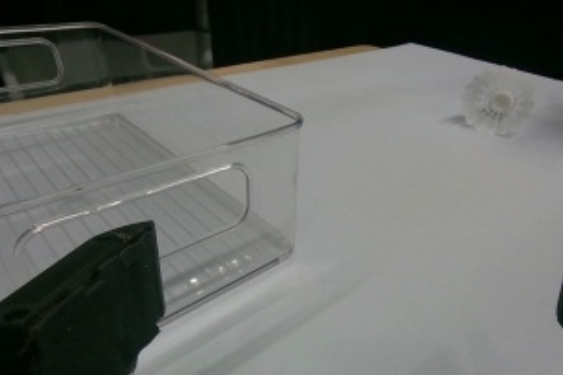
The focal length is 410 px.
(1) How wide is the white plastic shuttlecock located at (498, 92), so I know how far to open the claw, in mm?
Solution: Looks like 62 mm.
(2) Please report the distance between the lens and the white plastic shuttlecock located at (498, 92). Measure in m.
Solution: Depth: 0.392 m.
